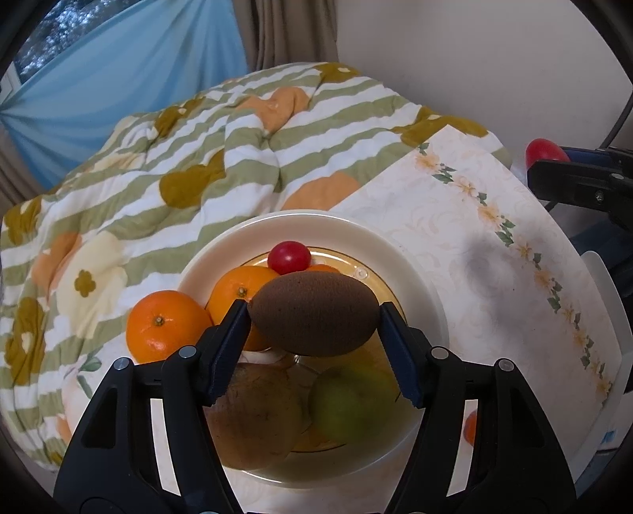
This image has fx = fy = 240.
Operator: What depth does the camera see pixel (410,215) at?
1. 6.2 inches 2. 8.8 inches
Robot: 2
Operator: Find the real distance, not the image one, between pixel (396,277) and pixel (280,123).
1. 23.6 inches 2. 47.0 inches
Robot: 1
Operator: Pixel (374,259) is how far from the camera?
1. 7.3 inches 2. 5.0 inches
Robot: 1
